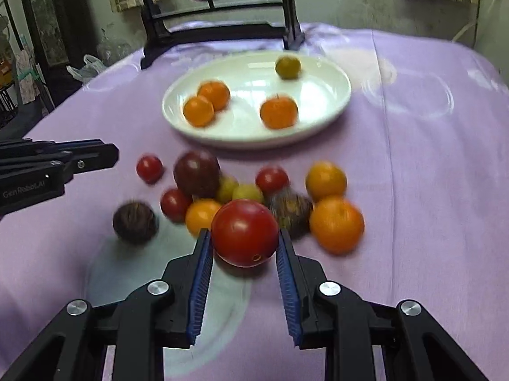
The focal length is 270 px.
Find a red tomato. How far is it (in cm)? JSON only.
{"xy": [246, 233], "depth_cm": 11.0}
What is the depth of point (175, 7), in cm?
118.6
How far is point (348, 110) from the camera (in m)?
0.341
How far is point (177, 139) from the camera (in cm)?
35.0
